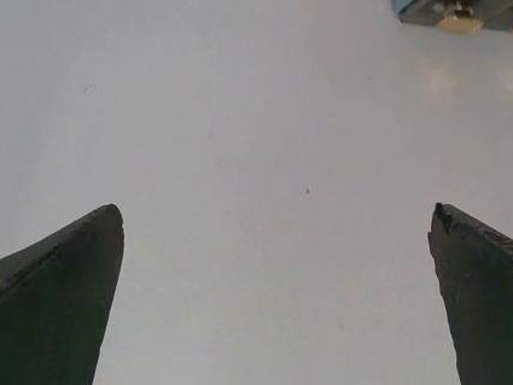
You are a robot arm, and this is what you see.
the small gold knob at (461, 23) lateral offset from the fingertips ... Right: 16.1 cm
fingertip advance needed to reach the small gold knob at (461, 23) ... 29.6 cm
